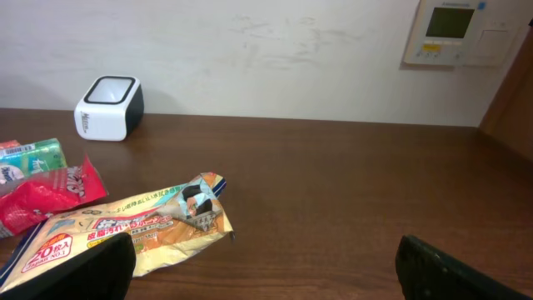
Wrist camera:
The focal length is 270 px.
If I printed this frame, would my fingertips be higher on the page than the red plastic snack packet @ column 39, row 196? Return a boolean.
False.
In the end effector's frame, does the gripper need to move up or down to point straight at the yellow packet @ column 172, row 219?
You'd move down.
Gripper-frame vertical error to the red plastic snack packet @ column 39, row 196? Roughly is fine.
It's 4 inches down in the gripper's frame.
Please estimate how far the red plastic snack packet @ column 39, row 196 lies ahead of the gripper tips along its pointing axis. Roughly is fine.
7 inches forward.
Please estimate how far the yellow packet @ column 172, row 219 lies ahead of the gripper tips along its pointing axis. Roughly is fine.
6 inches forward.
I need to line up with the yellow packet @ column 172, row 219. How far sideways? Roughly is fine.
About 4 inches left, I think.
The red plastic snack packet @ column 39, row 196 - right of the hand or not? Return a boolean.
false
